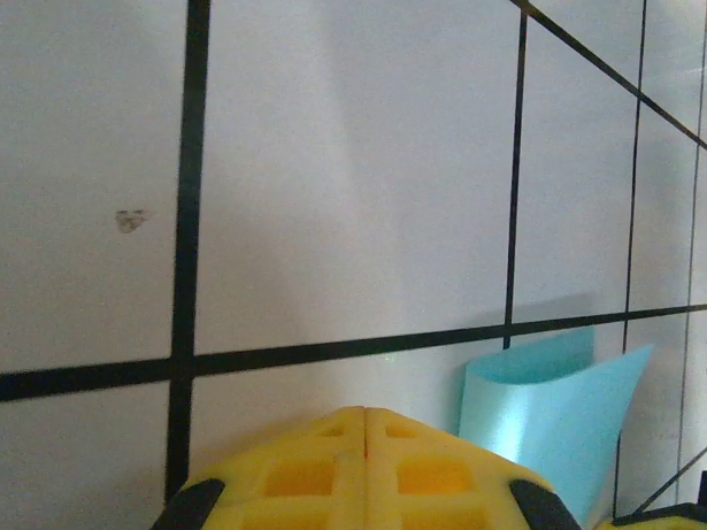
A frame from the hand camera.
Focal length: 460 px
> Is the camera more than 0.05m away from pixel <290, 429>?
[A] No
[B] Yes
B
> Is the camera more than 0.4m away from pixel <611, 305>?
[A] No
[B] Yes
A
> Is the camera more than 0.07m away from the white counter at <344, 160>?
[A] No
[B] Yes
B
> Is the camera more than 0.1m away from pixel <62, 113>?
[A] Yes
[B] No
B
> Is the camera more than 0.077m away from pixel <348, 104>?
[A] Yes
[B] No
A
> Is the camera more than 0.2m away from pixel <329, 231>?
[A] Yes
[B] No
B
